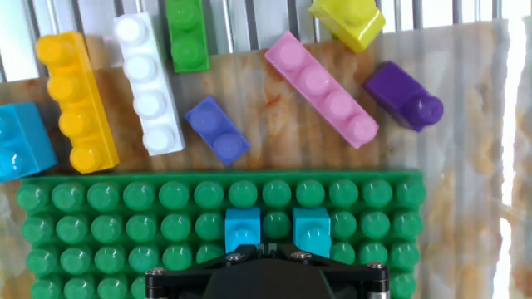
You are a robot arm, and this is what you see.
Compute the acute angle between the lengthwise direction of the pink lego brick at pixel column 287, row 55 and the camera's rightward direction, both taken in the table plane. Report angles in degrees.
45°

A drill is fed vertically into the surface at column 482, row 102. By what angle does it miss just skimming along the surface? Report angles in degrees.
90°

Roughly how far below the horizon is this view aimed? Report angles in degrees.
79°

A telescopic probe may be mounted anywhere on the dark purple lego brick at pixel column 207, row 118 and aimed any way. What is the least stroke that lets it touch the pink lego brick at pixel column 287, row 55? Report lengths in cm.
6.1 cm

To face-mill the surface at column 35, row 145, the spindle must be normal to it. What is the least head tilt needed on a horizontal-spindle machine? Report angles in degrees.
1°

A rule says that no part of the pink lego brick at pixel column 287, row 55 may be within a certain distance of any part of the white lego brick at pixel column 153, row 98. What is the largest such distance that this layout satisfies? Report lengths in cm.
9.1 cm

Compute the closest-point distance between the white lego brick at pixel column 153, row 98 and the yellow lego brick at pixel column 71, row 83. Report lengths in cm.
3.7 cm

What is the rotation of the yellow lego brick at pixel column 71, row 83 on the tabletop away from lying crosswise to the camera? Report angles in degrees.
78°

